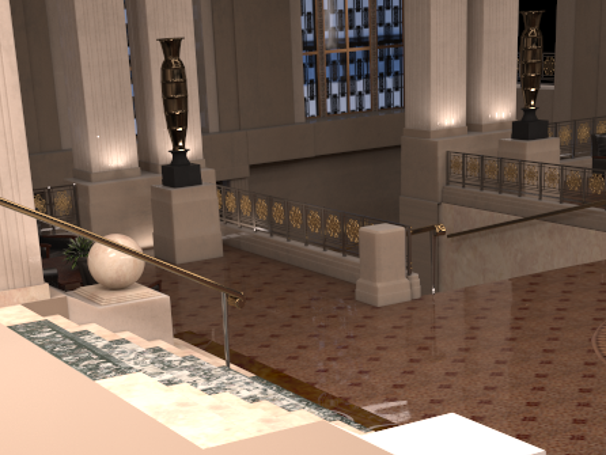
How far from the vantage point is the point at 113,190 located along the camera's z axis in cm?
1687

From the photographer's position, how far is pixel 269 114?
26016mm

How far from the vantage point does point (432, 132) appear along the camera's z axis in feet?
65.3

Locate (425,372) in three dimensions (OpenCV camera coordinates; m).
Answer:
(1.11, 1.29, 10.76)

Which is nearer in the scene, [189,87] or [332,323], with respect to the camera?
[332,323]

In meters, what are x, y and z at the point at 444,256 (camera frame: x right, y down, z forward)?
(2.30, 0.48, 19.83)

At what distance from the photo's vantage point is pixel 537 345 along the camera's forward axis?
37.6 feet

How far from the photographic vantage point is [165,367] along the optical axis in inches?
347

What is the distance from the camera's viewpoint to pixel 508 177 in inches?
729

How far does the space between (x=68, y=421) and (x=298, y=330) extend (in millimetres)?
5688

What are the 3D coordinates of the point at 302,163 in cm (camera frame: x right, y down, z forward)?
(-2, -134, 2695)

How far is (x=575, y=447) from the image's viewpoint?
8764 mm

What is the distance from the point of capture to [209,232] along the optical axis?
16234 mm

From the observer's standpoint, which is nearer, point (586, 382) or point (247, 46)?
point (586, 382)

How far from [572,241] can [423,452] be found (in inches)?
441

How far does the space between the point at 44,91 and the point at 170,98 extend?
8204 mm

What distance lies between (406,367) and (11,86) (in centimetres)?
418

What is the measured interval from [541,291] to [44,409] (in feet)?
25.4

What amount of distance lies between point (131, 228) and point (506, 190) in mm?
5681

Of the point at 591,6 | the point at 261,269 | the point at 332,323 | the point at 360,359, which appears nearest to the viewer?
the point at 360,359

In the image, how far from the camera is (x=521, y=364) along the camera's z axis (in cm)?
1087

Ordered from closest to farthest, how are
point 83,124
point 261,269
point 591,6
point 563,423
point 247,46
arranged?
point 563,423 → point 261,269 → point 83,124 → point 591,6 → point 247,46

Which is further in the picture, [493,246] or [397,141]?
[397,141]
